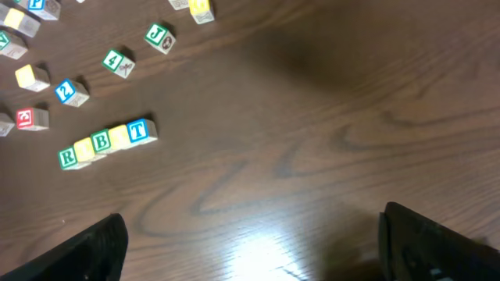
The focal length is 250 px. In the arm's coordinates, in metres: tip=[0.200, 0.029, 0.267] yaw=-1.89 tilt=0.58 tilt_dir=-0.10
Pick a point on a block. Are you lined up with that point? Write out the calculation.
Block: at (117, 62)
Where the gripper would land: (275, 189)
Gap right in the picture ≈ -0.238 m
Gap up in the picture ≈ 0.190 m
Picture right, in the arm's axes = (cos(yaw), sin(yaw)) = (cos(-1.89), sin(-1.89)) = (-0.314, -0.949)
Picture up, in the arm's axes = (-sin(yaw), cos(yaw)) = (0.949, -0.314)
Move = gap right × picture right + gap up × picture up = -0.238 × (-0.314, -0.949) + 0.190 × (0.949, -0.314) = (0.255, 0.166) m
Target = tip + move = (0.200, 0.029) + (0.255, 0.166) = (0.455, 0.195) m
Length of the move = √(0.255² + 0.166²) = 0.304 m
Lined up (within 0.02 m)? 0.304 ≥ 0.02, so no
